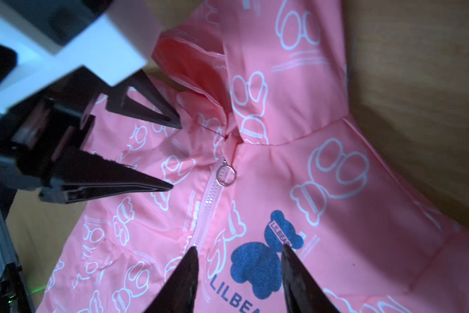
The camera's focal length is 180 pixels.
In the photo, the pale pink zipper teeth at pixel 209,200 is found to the left of the gripper.
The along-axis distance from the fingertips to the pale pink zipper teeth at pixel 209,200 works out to 8.0 cm.
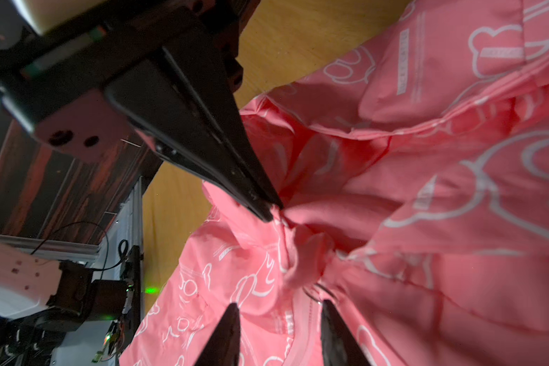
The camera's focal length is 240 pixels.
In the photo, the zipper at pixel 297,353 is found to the right of the gripper.
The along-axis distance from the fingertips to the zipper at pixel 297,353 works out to 3.7 cm.
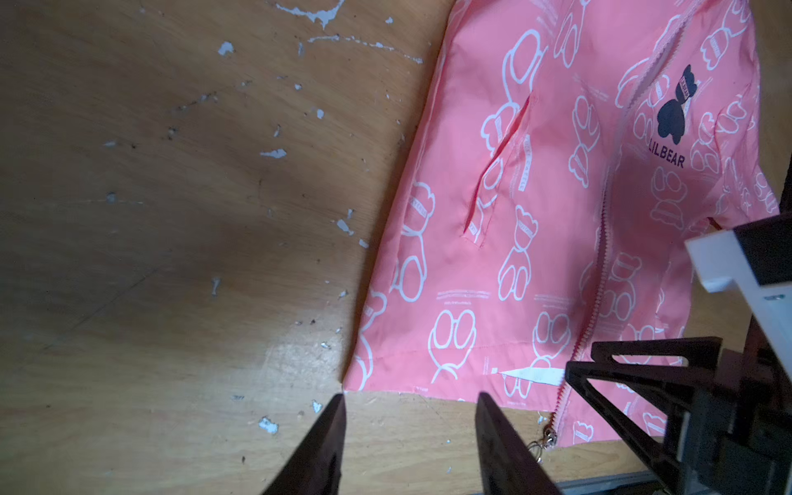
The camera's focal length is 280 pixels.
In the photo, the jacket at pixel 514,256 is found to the right of the gripper.
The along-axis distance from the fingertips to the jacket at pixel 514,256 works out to 11.5 cm.
